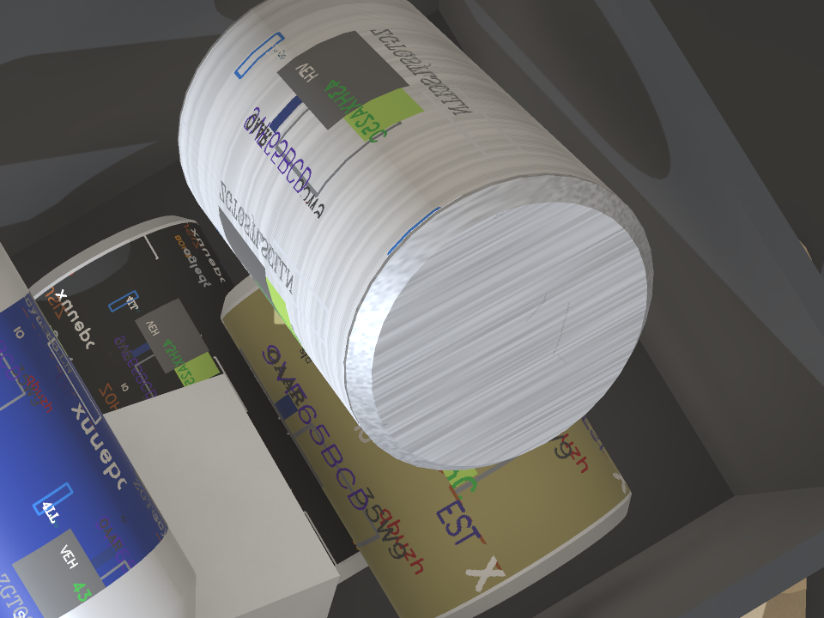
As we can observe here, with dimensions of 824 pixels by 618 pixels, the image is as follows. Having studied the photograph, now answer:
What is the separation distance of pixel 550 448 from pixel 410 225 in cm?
14.2

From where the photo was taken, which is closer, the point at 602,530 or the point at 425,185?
the point at 425,185

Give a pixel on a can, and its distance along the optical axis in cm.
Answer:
(414, 228), 38.1 cm

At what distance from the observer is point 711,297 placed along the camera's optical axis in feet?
1.578

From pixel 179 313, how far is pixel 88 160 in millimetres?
55

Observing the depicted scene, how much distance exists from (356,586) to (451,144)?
248mm

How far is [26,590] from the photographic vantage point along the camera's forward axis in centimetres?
41.0

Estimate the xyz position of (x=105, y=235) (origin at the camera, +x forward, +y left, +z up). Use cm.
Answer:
(62.2, 10.0, 2.4)

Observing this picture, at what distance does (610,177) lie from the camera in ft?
1.697

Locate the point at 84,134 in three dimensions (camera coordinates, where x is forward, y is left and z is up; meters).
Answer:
(0.539, 0.093, 0.050)

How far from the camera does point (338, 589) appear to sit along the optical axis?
609 millimetres

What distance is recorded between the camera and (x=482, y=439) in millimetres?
414

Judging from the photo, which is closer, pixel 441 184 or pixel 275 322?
pixel 441 184

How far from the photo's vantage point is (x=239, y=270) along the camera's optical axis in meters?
0.621

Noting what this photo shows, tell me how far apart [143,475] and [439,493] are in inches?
3.07

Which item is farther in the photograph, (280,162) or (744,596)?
(280,162)

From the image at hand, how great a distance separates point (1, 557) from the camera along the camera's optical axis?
408mm

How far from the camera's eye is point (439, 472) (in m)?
0.501
